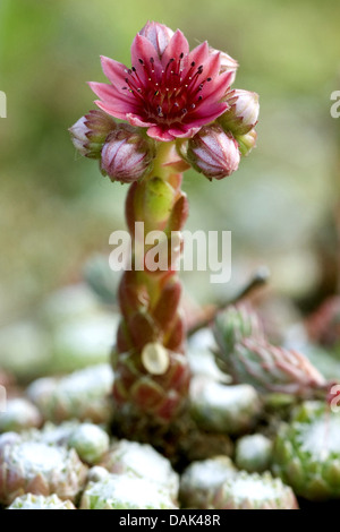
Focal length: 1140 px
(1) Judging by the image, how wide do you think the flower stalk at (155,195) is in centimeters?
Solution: 2.1 centimeters
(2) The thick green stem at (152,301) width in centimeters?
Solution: 0.8 centimeters
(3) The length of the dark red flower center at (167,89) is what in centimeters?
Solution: 1.1 centimeters
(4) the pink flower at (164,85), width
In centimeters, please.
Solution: 1.7 centimeters
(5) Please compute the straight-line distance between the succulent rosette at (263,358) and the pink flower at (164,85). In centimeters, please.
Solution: 4.2 centimeters
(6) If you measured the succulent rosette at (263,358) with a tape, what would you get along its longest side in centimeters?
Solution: 1.9 centimeters
